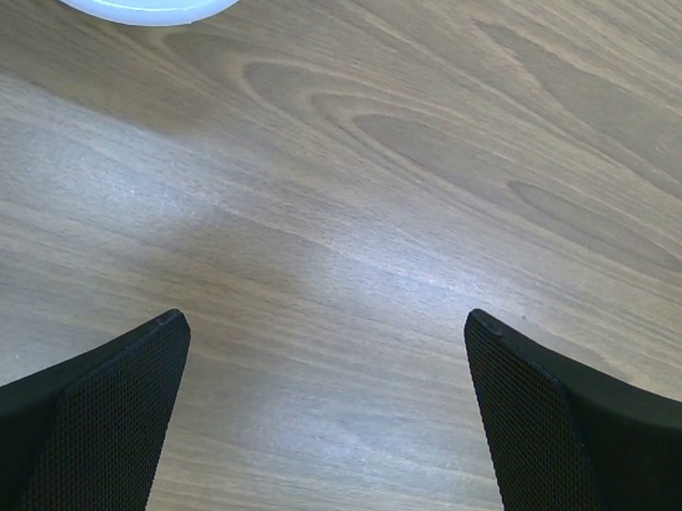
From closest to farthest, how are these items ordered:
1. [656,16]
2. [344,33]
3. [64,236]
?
[64,236] → [344,33] → [656,16]

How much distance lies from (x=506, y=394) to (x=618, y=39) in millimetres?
272

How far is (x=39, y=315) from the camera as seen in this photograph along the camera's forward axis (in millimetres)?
204

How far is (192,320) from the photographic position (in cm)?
22.3

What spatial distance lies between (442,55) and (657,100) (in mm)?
150

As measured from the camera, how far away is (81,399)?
3.58 inches

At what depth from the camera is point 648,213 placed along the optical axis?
0.990ft

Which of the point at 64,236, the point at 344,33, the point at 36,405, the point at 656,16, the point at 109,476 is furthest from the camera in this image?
the point at 656,16

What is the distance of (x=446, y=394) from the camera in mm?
264

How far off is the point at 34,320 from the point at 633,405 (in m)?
0.22

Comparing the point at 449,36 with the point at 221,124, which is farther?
the point at 449,36

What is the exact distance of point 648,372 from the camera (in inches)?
12.10

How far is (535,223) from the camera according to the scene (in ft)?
0.91

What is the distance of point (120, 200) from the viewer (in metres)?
0.21

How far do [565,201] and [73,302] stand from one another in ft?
0.85

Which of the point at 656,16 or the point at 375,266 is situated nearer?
the point at 375,266

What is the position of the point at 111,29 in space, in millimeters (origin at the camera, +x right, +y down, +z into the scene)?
(-98, -96, 208)

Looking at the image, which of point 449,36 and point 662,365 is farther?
point 662,365

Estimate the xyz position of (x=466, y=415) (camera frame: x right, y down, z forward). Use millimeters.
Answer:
(69, 88, 268)

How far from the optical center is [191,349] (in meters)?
0.22

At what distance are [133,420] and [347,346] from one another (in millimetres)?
143

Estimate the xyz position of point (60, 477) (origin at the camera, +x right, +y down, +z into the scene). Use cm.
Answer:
(-4.9, 3.9, 8.4)

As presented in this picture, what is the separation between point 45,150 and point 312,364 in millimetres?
151
